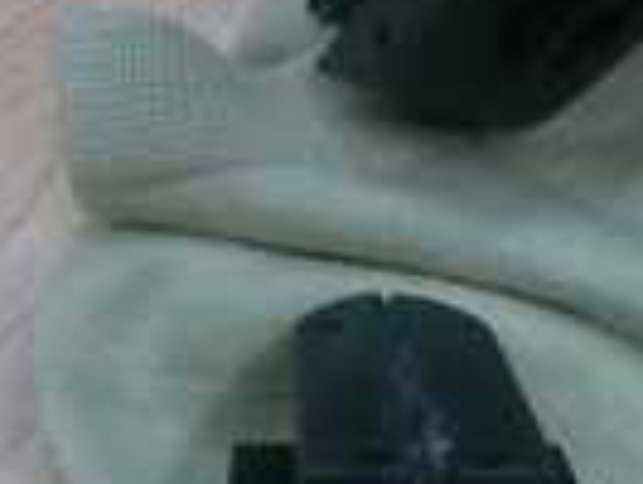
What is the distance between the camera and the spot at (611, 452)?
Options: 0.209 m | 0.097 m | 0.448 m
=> 0.097 m
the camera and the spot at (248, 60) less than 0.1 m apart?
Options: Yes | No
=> No
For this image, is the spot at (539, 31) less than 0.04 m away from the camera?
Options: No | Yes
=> No
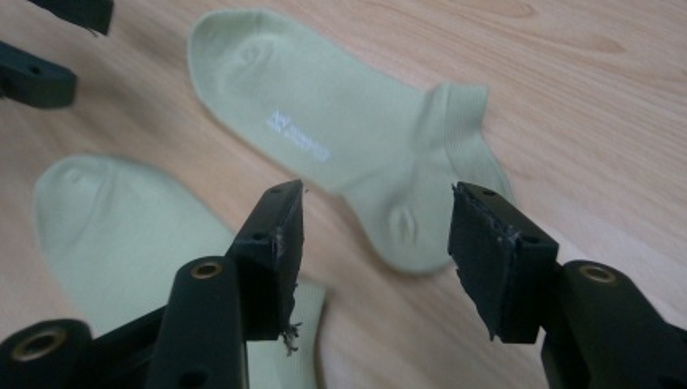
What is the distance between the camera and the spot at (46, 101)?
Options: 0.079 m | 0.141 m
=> 0.141 m
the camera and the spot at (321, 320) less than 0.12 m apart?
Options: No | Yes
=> No
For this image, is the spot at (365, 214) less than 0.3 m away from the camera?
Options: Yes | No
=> Yes
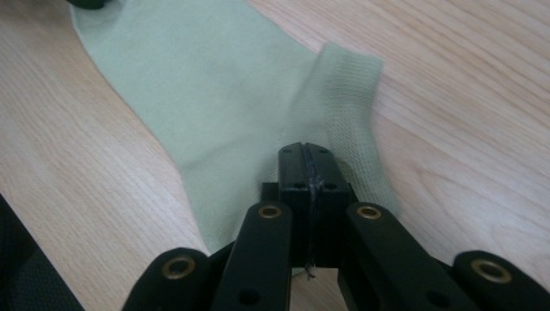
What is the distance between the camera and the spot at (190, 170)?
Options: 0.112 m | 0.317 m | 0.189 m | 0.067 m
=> 0.112 m
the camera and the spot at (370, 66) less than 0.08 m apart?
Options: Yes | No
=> No
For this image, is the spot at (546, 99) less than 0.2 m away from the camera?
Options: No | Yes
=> Yes
